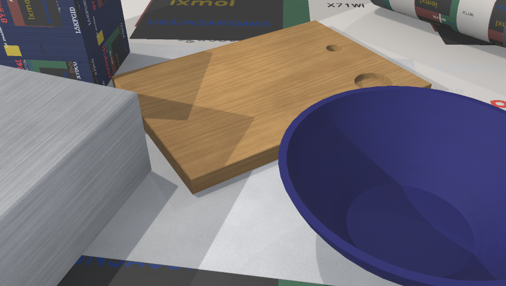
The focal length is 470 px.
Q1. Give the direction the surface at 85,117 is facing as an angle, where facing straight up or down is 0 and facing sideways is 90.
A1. 0 degrees.

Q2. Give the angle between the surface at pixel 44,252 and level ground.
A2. 90 degrees.

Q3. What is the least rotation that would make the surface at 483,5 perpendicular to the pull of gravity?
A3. 86 degrees.

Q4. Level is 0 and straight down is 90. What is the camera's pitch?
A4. 38 degrees.

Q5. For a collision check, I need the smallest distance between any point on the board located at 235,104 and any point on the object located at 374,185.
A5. 0.03 m.

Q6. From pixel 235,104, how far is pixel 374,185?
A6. 0.10 m.

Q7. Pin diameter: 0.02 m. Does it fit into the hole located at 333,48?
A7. No.

